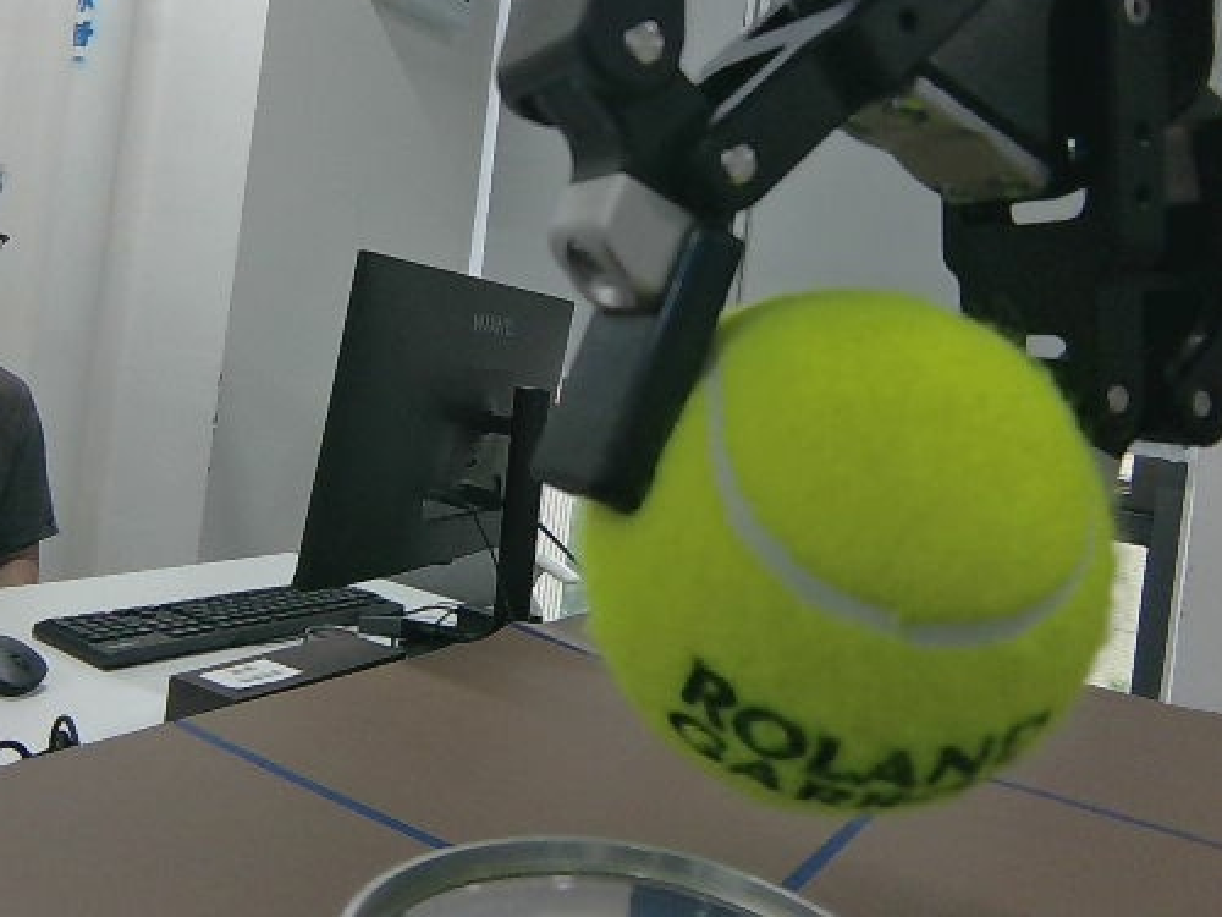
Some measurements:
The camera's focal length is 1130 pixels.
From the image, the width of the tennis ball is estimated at 0.06m.
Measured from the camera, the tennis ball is 0.13m away.
